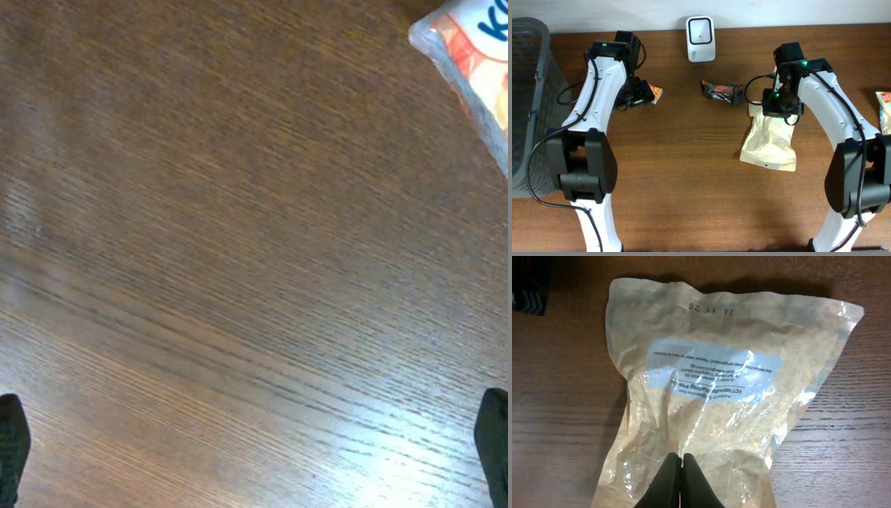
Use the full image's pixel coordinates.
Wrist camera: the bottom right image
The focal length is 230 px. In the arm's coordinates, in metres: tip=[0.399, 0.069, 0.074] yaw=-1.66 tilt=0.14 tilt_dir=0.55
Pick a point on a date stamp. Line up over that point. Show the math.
Date stamp: pixel (712, 307)
Spot straight below the gripper: (686, 410)
Gap right in the picture ≈ 0.014 m
Gap up in the picture ≈ 0.063 m
Picture right, in the arm's axes = (cos(yaw), sin(yaw)) = (cos(-1.66), sin(-1.66)) = (-0.089, -0.996)
Picture up, in the arm's axes = (-sin(yaw), cos(yaw)) = (0.996, -0.089)
Move = gap right × picture right + gap up × picture up = 0.014 × (-0.089, -0.996) + 0.063 × (0.996, -0.089) = (0.062, -0.020) m
Goal = tip + move = (0.399, 0.069) + (0.062, -0.020) = (0.461, 0.049) m
Distance to move = √(0.062² + (-0.020)²) = 0.065 m
Lined up before moving (within 0.02 m)? 0.065 ≥ 0.02, so no
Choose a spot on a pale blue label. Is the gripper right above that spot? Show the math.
Pale blue label: pixel (715, 376)
Spot straight below the gripper: (686, 410)
Gap right in the picture ≈ 0.017 m
Gap up in the picture ≈ 0.023 m
Picture right, in the arm's axes = (cos(yaw), sin(yaw)) = (cos(-1.66), sin(-1.66)) = (-0.089, -0.996)
Picture up, in the arm's axes = (-sin(yaw), cos(yaw)) = (0.996, -0.089)
Move = gap right × picture right + gap up × picture up = 0.017 × (-0.089, -0.996) + 0.023 × (0.996, -0.089) = (0.021, -0.019) m
Goal = tip + move = (0.399, 0.069) + (0.021, -0.019) = (0.420, 0.050) m
Distance to move = √(0.021² + (-0.019)²) = 0.028 m
Lined up (within 0.02 m)? 0.028 ≥ 0.02, so no
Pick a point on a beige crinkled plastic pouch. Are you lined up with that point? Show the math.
Beige crinkled plastic pouch: pixel (738, 445)
Spot straight below the gripper: (686, 410)
Gap right in the picture ≈ 0.037 m
Gap up in the picture ≈ -0.029 m
Picture right, in the arm's axes = (cos(yaw), sin(yaw)) = (cos(-1.66), sin(-1.66)) = (-0.089, -0.996)
Picture up, in the arm's axes = (-sin(yaw), cos(yaw)) = (0.996, -0.089)
Move = gap right × picture right + gap up × picture up = 0.037 × (-0.089, -0.996) + (-0.029) × (0.996, -0.089) = (-0.032, -0.034) m
Goal = tip + move = (0.399, 0.069) + (-0.032, -0.034) = (0.367, 0.035) m
Distance to move = √((-0.032)² + (-0.034)²) = 0.047 m
Lined up (within 0.02 m)? 0.047 ≥ 0.02, so no
